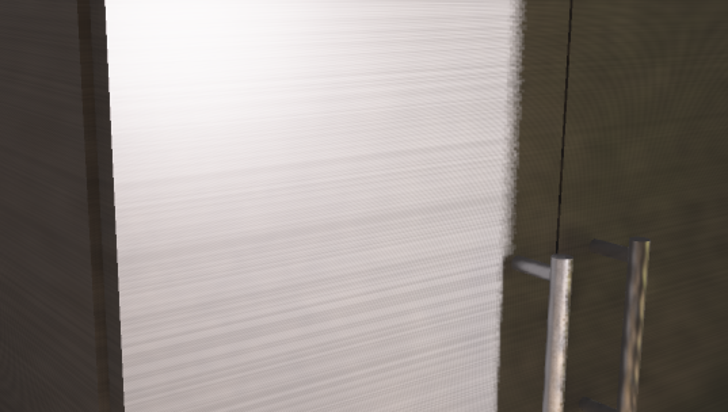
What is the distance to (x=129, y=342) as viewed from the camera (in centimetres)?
39.6

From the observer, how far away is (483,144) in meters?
0.493

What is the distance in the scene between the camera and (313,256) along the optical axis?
44.3 cm

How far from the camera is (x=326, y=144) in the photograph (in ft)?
1.431

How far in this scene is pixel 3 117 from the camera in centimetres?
45.7

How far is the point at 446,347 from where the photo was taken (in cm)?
50.3

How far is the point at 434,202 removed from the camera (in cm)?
48.1

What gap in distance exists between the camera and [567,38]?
516 millimetres

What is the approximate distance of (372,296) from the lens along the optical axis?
46.7 centimetres
